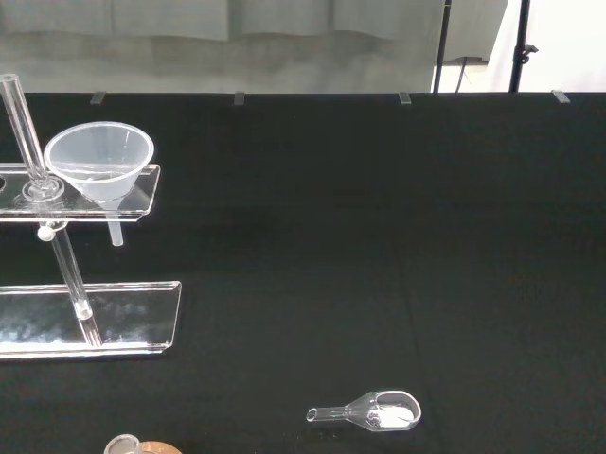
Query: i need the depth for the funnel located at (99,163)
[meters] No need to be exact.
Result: 0.53 m
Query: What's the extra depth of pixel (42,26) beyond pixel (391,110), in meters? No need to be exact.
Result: 0.20 m
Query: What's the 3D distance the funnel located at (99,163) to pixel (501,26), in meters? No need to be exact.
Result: 1.28 m
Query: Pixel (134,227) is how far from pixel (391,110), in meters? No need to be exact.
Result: 0.50 m
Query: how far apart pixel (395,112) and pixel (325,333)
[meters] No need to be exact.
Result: 0.52 m
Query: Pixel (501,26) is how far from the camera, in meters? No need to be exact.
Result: 1.50 m
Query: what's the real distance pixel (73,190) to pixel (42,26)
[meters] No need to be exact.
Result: 0.87 m
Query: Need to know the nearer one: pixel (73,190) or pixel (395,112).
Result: Pixel (73,190)
